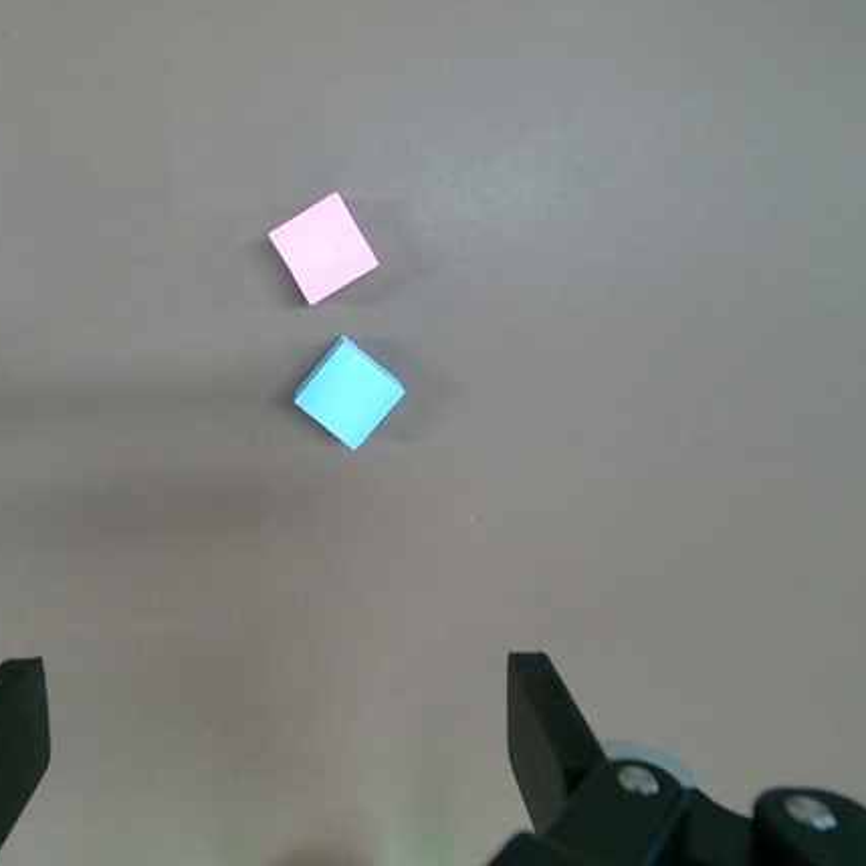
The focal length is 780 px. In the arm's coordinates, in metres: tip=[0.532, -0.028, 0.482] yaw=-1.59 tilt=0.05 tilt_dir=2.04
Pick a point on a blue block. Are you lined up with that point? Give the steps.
Blue block: at (350, 392)
Going straight down, the gripper lands at: (333, 386)
Offset right in the image ≈ 0.012 m
Offset up in the image ≈ -0.005 m
Image right, in the arm's axes = (cos(yaw), sin(yaw)) = (cos(-1.59), sin(-1.59)) = (-0.019, -1.000)
Image up, in the arm's axes = (-sin(yaw), cos(yaw)) = (1.000, -0.019)
Move = offset right × image right + offset up × image up = 0.012 × (-0.019, -1.000) + (-0.005) × (1.000, -0.019) = (-0.005, -0.012) m
New position = tip + move = (0.532, -0.028) + (-0.005, -0.012) = (0.527, -0.040) m
Length of the move = √((-0.005)² + (-0.012)²) = 0.013 m
Lined up (within 0.02 m)? 0.013 < 0.02, so yes
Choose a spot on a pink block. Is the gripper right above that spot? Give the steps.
Pink block: at (321, 245)
Going straight down, the gripper lands at: (333, 386)
Offset right in the image ≈ -0.008 m
Offset up in the image ≈ 0.104 m
Image right, in the arm's axes = (cos(yaw), sin(yaw)) = (cos(-1.59), sin(-1.59)) = (-0.019, -1.000)
Image up, in the arm's axes = (-sin(yaw), cos(yaw)) = (1.000, -0.019)
Move = offset right × image right + offset up × image up = -0.008 × (-0.019, -1.000) + 0.104 × (1.000, -0.019) = (0.104, 0.006) m
New position = tip + move = (0.532, -0.028) + (0.104, 0.006) = (0.636, -0.022) m
Length of the move = √(0.104² + 0.006²) = 0.104 m
Lined up (within 0.02 m)? 0.104 ≥ 0.02, so no
